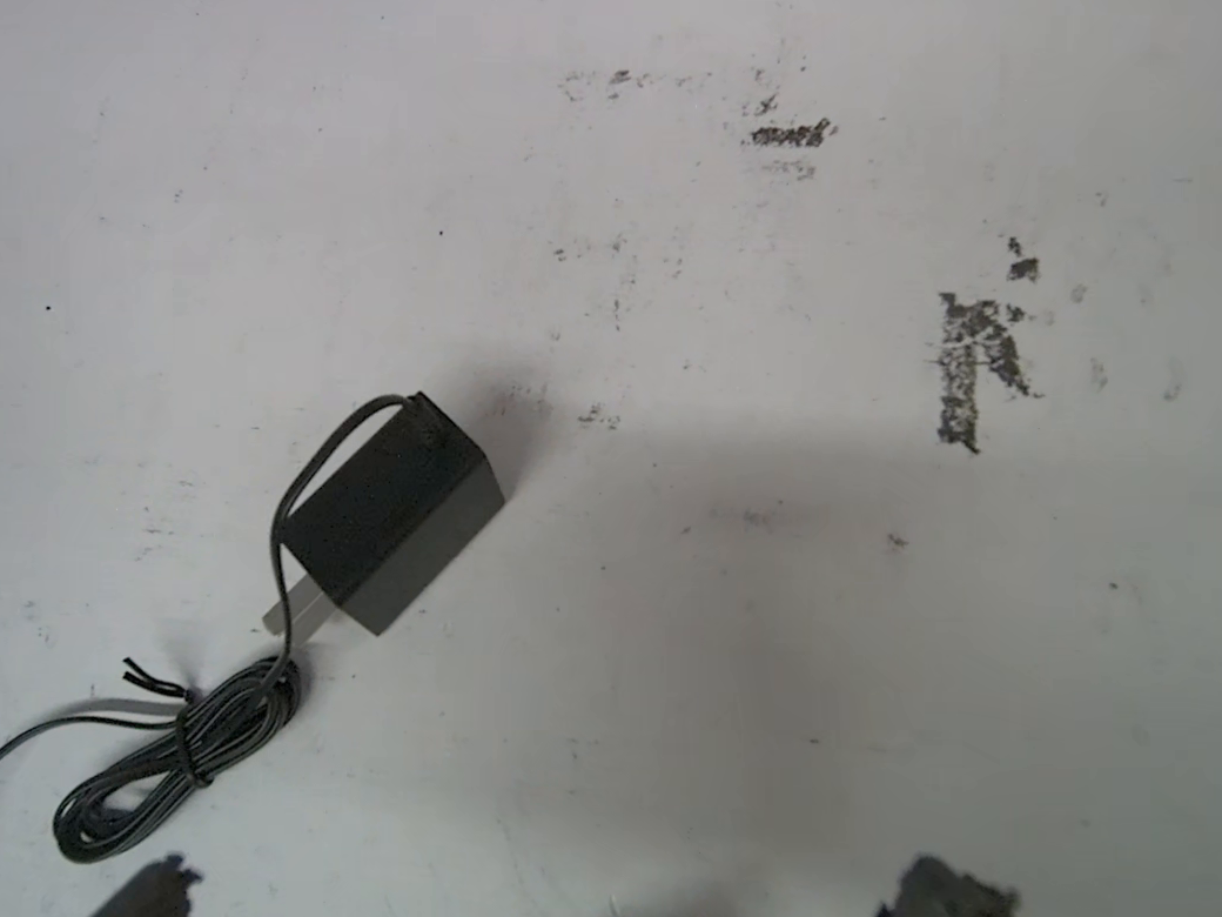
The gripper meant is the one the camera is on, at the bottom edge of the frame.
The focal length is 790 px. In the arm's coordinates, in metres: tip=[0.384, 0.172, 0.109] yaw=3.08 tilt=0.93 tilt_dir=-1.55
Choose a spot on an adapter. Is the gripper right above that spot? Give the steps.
Adapter: at (385, 514)
Going straight down, the gripper lands at: (583, 881)
Gap right in the picture ≈ -0.043 m
Gap up in the picture ≈ 0.073 m
Picture right, in the arm's axes = (cos(yaw), sin(yaw)) = (cos(3.08), sin(3.08)) = (-0.998, 0.062)
Picture up, in the arm's axes = (-sin(yaw), cos(yaw)) = (-0.062, -0.998)
Move = gap right * picture right + gap up * picture up = -0.043 * (-0.998, 0.062) + 0.073 * (-0.062, -0.998) = (0.038, -0.076) m
Goal = tip + move = (0.384, 0.172) + (0.038, -0.076) = (0.422, 0.096) m
Length of the move = sqrt(0.038^2 + (-0.076)^2) = 0.085 m
Lined up (within 0.02 m)? 0.085 >= 0.02, so no
